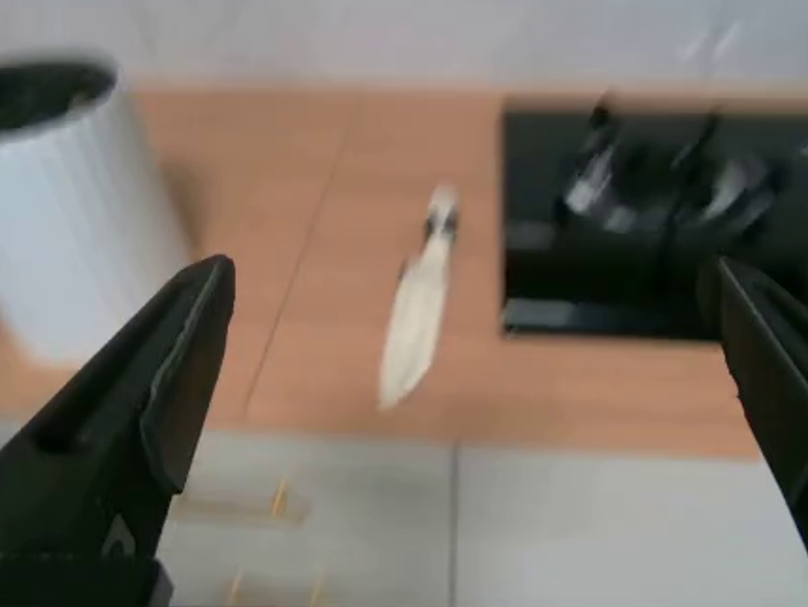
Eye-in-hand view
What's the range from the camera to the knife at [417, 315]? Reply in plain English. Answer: The knife at [417, 315] has a depth from the camera of 48.2 centimetres.
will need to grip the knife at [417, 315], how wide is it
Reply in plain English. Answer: Edge to edge, the knife at [417, 315] spans 4.0 centimetres.
